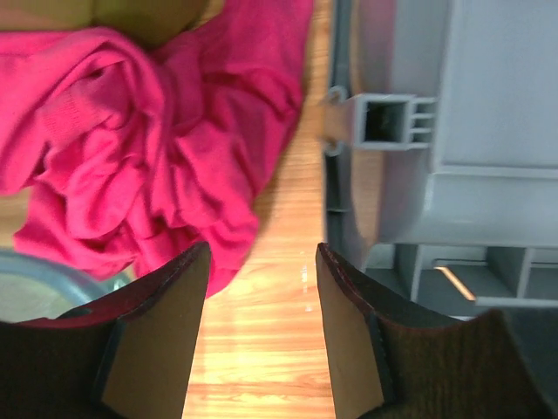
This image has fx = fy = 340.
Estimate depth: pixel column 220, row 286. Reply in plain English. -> It's roughly 28.6 cm from the lens.
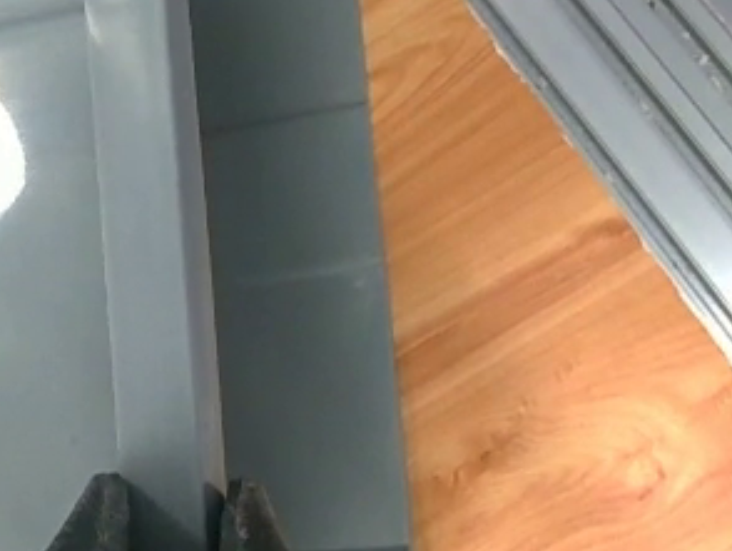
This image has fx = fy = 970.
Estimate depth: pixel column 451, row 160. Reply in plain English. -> It's roughly 44.1 cm from the lens.
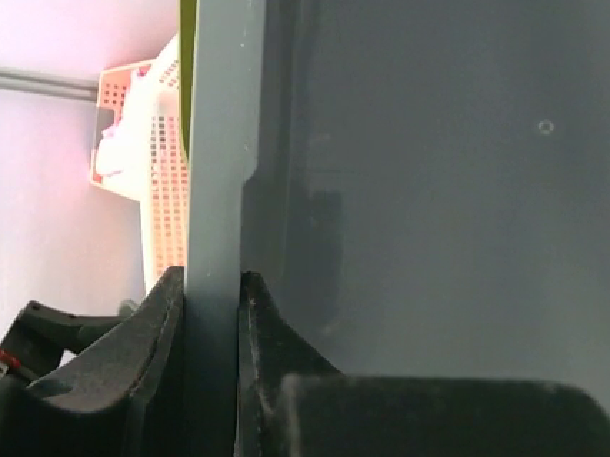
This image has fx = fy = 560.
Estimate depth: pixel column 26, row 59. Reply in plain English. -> It's roughly 91.8 cm from the lens.
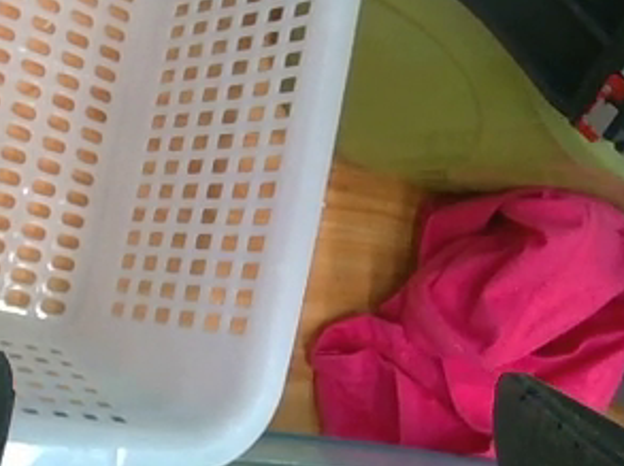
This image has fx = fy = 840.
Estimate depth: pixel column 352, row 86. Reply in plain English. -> It's roughly 37.9 cm from the lens.
